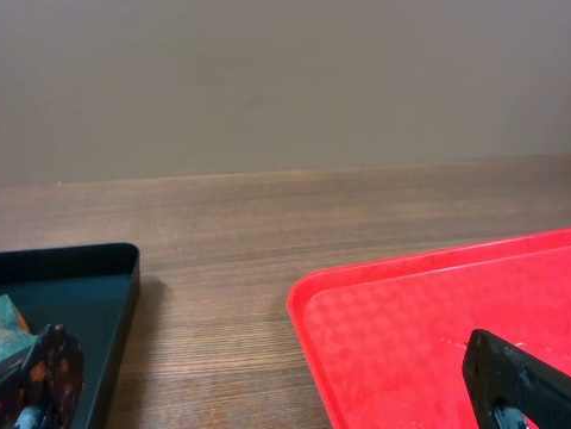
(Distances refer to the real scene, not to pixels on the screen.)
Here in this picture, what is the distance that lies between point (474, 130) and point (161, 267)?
1.750 ft

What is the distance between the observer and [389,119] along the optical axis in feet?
2.000

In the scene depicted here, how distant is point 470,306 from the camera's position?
0.348 metres

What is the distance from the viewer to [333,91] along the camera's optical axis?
575 millimetres

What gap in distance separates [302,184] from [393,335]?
0.300 meters

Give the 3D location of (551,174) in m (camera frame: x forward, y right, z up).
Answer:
(0.603, 0.409, 0.061)

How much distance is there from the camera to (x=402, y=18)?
0.541 meters

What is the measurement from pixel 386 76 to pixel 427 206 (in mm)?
207

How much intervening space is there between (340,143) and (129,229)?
342 mm

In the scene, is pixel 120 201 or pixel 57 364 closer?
pixel 57 364

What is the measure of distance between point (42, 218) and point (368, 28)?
511mm

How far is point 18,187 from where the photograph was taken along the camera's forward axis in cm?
57.6

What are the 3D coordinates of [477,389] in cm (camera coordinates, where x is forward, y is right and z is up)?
(9.1, 4.5, -4.1)

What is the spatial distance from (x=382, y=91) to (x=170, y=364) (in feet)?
1.573

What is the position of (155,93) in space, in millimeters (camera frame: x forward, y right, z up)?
(540, -185, 171)

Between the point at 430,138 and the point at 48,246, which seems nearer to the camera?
the point at 48,246

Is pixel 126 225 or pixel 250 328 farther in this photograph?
pixel 126 225

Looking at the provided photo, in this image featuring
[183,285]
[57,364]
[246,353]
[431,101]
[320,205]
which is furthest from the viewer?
[431,101]

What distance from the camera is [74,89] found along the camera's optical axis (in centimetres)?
52.3

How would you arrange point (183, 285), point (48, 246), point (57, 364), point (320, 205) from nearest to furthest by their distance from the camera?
point (57, 364), point (183, 285), point (48, 246), point (320, 205)

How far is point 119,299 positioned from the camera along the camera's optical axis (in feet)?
1.162

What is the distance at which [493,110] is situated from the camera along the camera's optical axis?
2.057ft

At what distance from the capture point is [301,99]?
22.62 inches
